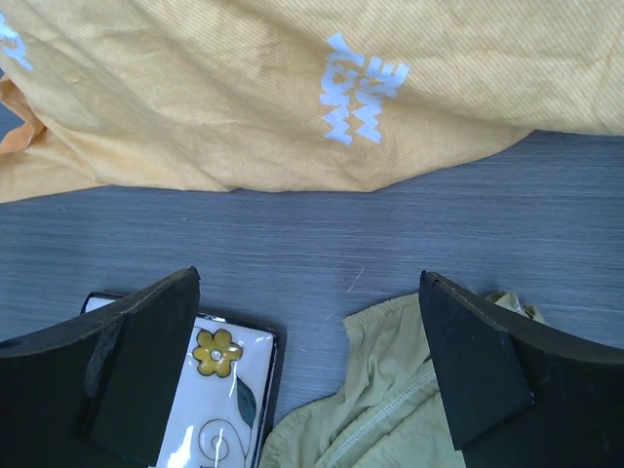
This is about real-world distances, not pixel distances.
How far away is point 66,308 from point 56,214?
0.361 ft

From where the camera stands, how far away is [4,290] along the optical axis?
1.411 ft

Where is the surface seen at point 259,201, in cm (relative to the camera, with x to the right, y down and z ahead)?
(-5.4, -3.3, 38.9)

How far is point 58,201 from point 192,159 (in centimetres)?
20.3

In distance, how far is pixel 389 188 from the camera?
1.196ft

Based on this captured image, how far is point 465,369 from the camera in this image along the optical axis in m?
0.104

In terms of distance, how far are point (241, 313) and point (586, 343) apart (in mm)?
322

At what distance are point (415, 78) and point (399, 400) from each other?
0.783 ft

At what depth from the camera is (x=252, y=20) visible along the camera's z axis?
24.4 centimetres

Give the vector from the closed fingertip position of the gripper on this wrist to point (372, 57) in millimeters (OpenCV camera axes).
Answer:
(39, -124, 79)

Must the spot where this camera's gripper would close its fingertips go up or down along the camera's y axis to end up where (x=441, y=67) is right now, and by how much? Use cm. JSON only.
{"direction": "up", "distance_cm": 11.9}

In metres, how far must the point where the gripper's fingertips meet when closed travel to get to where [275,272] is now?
0.226

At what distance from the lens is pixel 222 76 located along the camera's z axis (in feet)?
0.893

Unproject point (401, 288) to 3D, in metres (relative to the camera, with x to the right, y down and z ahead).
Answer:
(0.079, 0.049, 0.345)

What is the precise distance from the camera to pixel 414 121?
0.321 meters

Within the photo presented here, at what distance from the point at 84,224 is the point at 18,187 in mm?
107

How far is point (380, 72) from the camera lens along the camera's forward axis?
0.774ft

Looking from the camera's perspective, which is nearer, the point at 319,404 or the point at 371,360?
the point at 371,360

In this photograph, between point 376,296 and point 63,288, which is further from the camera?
point 63,288

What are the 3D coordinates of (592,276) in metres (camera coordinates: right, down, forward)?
(0.234, 0.036, 0.316)

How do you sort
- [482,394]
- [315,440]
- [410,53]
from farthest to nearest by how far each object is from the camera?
[315,440] > [410,53] > [482,394]

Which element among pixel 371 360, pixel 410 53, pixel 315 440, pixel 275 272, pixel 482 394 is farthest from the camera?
pixel 275 272

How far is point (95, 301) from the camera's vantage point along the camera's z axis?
15.06 inches

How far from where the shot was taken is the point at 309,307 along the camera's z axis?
0.359 metres

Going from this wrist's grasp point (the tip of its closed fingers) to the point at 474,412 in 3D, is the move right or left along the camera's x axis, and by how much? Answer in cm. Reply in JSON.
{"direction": "right", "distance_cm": 4.5}

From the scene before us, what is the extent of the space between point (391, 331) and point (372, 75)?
194mm

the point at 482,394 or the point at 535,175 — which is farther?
the point at 535,175
